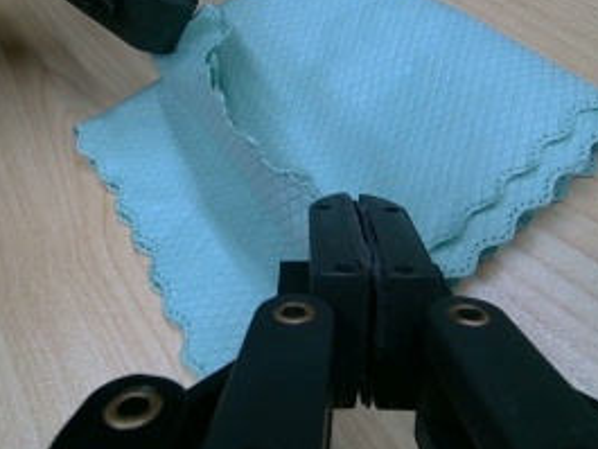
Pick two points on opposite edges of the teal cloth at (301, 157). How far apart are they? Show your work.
Actual size ≈ 12.5 cm
Endpoints: (135, 241), (523, 47)
Size in the image = sqrt((523 - 135)^2 + (241 - 47)^2) = 434 px
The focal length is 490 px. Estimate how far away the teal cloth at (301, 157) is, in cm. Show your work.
Distance = focal length * actual size / size in the image = 490 * 12.5 / 434 = 14.1 cm
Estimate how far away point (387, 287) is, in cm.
7.2
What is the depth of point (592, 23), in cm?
16.8
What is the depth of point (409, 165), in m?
0.125
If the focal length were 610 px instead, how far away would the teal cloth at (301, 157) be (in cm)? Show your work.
Distance = focal length * actual size / size in the image = 610 * 12.5 / 434 = 17.6 cm
